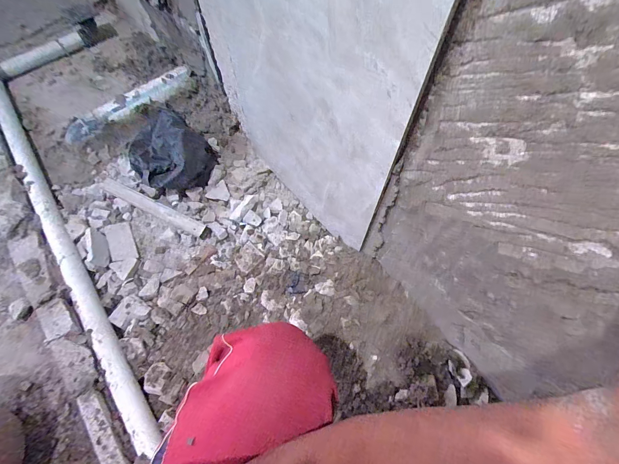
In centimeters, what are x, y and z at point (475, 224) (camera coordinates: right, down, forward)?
(21.3, -0.9, 40.0)

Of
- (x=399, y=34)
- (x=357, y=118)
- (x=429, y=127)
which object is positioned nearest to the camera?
(x=399, y=34)

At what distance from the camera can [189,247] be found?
82.5 centimetres

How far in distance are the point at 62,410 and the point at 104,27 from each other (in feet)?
4.616

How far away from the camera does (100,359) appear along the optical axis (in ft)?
2.162

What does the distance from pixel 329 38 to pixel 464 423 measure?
433 millimetres

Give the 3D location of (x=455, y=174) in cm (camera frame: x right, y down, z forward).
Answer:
(17.8, -7.1, 37.9)

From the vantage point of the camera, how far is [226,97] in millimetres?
907

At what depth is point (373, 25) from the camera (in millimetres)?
330

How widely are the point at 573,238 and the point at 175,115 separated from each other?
954mm

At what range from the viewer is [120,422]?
0.616 metres

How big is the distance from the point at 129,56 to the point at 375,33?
1.292 m

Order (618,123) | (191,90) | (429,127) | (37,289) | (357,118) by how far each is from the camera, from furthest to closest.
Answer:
(191,90)
(37,289)
(357,118)
(429,127)
(618,123)

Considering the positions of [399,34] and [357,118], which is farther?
[357,118]

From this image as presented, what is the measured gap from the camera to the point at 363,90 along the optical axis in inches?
15.73

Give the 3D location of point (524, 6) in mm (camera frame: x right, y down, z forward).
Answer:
(161, -169, 232)

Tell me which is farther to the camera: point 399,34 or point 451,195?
point 451,195

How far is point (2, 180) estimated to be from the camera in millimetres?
1043

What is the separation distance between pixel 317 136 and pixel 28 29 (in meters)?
1.470

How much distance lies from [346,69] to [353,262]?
0.414m

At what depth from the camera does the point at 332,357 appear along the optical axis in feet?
2.077

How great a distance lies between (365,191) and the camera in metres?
0.540

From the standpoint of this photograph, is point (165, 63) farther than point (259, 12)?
Yes
